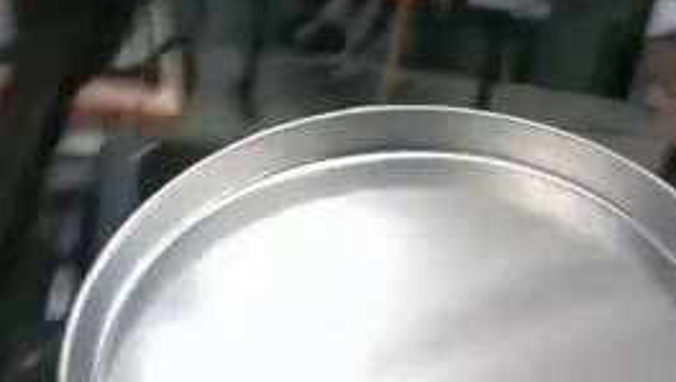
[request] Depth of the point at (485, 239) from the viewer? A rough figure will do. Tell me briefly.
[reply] Roughly 102 mm.
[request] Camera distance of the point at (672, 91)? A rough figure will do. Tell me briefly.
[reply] About 4600 mm from the camera.
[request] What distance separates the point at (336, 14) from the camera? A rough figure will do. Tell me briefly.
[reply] Depth: 4658 mm.
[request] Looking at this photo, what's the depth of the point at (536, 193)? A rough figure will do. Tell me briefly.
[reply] Close to 103 mm.
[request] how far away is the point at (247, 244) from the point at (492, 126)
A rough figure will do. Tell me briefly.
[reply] Just about 34 mm.
